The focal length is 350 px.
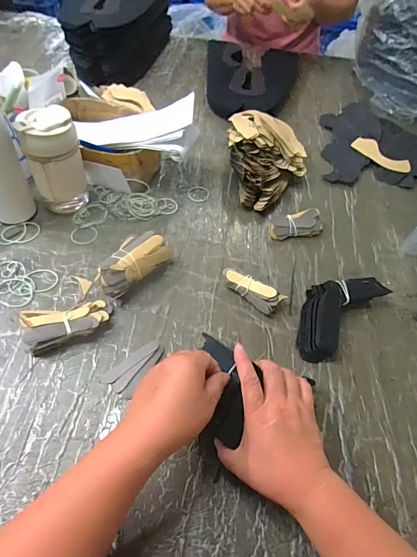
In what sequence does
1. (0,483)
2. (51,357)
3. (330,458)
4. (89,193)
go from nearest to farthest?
(0,483)
(330,458)
(51,357)
(89,193)

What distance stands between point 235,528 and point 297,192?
0.556m

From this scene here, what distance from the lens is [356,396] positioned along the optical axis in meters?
0.462

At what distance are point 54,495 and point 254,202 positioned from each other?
525mm

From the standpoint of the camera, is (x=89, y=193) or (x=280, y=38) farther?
(x=280, y=38)

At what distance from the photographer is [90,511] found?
0.259m

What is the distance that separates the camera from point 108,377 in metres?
0.455

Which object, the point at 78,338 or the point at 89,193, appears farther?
the point at 89,193

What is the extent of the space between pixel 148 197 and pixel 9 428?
1.342 ft

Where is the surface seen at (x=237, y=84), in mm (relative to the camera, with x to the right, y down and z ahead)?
(69, -453, 828)

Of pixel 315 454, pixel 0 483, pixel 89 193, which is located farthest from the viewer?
pixel 89 193

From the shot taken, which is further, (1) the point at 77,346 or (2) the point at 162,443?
(1) the point at 77,346

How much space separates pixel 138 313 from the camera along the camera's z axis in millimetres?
514

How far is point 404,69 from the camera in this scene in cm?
84.3

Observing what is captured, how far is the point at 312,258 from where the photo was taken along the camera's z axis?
0.599 metres

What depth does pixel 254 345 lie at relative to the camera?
49.7 cm

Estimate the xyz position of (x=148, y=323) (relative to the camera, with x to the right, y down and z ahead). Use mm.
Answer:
(-85, 64, 505)

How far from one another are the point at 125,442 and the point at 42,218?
0.452 m

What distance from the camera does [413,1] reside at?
77.3 cm

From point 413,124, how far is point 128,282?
31.40 inches

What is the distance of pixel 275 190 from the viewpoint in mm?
653

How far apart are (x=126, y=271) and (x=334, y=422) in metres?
0.337

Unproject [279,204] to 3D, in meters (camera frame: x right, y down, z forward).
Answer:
(0.136, -0.141, 0.677)
